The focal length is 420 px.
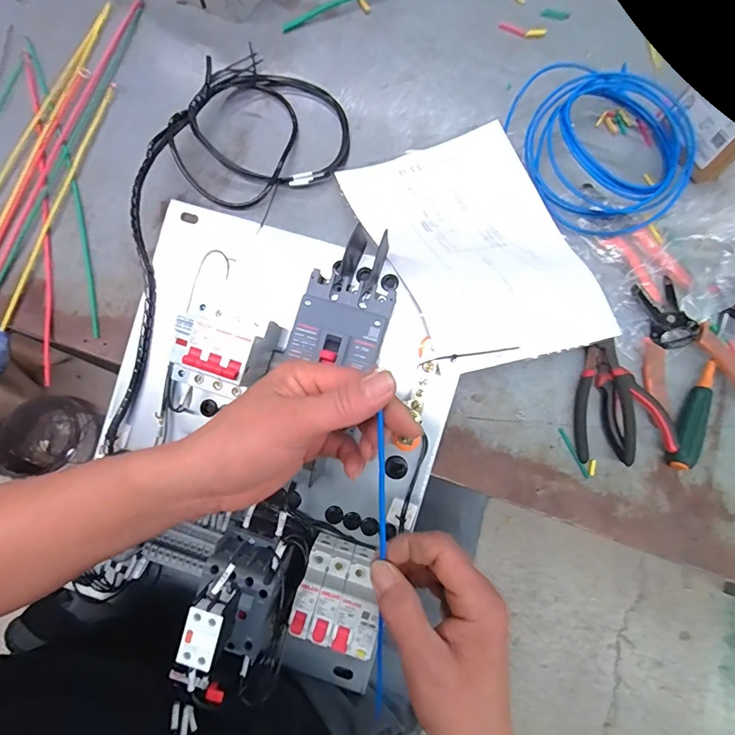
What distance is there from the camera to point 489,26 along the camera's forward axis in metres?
0.568

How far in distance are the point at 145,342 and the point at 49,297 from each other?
0.130 meters

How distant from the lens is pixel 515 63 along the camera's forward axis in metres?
0.557

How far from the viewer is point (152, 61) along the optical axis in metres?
0.552

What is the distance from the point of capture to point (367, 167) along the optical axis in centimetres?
50.1

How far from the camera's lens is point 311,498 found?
0.410 meters

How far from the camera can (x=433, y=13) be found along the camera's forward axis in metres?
0.570

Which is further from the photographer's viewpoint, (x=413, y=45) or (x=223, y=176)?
(x=413, y=45)

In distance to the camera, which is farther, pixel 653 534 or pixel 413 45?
pixel 413 45

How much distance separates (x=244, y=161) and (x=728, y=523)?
640 millimetres

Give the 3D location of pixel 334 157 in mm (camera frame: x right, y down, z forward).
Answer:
(-40, -252, 507)

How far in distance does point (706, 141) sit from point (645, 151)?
61mm

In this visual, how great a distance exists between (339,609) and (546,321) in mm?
315

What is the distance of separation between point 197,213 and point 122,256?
0.378ft

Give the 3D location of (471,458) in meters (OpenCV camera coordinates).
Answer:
(0.104, 0.091, 0.420)

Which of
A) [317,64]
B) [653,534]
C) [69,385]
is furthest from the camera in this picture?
[69,385]

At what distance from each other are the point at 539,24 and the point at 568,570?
3.351 feet

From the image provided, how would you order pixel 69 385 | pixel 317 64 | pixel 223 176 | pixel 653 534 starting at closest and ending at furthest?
pixel 653 534 → pixel 223 176 → pixel 317 64 → pixel 69 385

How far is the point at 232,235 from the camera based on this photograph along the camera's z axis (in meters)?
0.431

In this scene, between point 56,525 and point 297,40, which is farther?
point 297,40

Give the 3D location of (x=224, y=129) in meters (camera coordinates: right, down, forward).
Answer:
(-0.179, -0.298, 0.528)

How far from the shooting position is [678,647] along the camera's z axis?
0.932 metres

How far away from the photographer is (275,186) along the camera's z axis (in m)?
0.482
